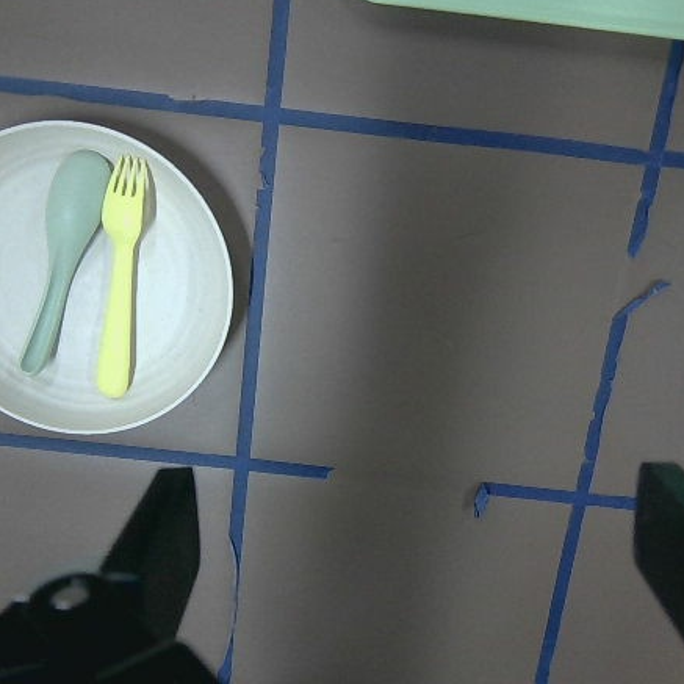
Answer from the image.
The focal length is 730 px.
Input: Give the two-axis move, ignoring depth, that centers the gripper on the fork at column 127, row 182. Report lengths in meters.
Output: left by 0.159 meters, then up by 0.053 meters
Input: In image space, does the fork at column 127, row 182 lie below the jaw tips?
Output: no
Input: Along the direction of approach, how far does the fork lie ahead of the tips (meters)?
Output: about 0.295 meters
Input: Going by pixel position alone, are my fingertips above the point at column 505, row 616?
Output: yes
